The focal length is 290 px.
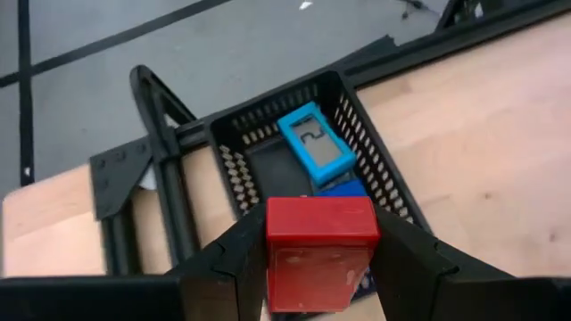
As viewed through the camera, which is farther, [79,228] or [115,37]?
[115,37]

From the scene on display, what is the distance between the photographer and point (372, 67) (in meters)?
0.25

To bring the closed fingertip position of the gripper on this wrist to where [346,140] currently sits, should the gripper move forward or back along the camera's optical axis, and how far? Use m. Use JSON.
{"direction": "forward", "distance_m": 0.119}

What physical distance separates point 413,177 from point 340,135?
6.9 cm

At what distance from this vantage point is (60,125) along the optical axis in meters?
1.31

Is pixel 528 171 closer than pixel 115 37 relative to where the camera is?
Yes

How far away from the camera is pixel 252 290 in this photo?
0.07 metres

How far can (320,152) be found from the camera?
0.21 m

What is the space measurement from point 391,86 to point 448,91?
48 millimetres

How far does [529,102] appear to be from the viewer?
0.784ft

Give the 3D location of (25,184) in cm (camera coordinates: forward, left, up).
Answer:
(124.6, 114.4, -8.9)

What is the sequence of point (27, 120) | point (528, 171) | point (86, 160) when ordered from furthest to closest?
point (27, 120), point (86, 160), point (528, 171)

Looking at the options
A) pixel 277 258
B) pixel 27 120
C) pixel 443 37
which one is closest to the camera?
pixel 277 258

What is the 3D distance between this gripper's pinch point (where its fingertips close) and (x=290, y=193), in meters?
0.13

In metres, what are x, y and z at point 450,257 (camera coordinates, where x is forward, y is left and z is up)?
(0.067, -0.038, -0.022)

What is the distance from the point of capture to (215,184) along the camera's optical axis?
256 mm

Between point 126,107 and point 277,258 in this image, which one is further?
point 126,107

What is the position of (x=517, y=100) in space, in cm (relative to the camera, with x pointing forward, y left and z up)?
(24.1, -19.3, 5.3)

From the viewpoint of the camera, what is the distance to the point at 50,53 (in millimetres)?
1447

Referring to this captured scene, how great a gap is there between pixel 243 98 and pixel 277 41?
31.0 centimetres

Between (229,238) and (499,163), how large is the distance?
239mm

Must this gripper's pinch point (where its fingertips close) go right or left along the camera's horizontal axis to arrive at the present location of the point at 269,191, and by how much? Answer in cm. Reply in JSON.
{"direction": "left", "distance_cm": 2.5}

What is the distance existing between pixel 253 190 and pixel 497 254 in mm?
190

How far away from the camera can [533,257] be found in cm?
20.7

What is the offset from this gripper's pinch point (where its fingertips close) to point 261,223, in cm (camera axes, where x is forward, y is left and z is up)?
(-2.2, 1.8, 0.1)

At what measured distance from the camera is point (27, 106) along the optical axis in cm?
136.8

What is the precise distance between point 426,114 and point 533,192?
3.88 inches
